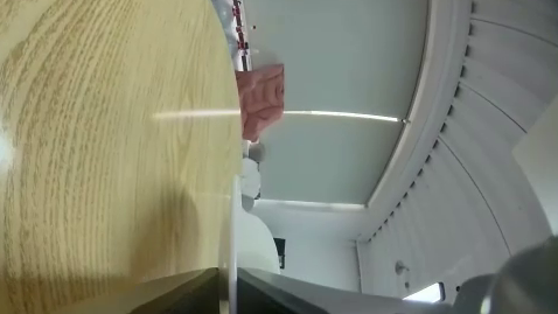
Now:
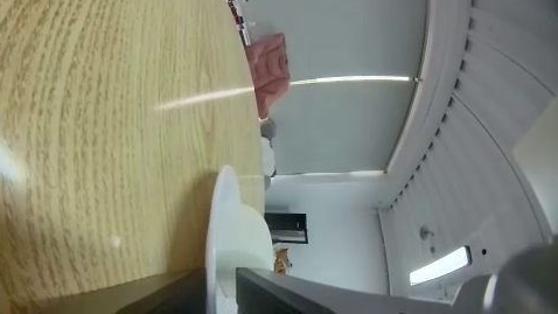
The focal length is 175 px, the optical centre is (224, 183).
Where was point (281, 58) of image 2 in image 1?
[278, 88]
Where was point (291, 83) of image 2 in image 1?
[284, 112]
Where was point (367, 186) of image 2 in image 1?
[347, 218]
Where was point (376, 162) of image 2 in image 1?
[358, 197]
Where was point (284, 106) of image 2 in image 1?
[274, 133]
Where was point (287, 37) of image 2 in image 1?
[286, 68]
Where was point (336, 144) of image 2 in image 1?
[321, 175]
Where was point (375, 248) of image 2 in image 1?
[350, 279]
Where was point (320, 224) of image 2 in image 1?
[297, 251]
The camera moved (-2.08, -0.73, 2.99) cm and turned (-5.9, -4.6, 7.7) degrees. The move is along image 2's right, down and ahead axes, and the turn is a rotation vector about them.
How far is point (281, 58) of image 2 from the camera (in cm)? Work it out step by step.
In image 1: (278, 88)
Lens distortion: too large to triangulate
Depth ≈ 150.6 cm
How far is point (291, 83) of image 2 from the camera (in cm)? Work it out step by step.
In image 1: (284, 112)
Lens distortion: too large to triangulate
Depth ≈ 179.4 cm
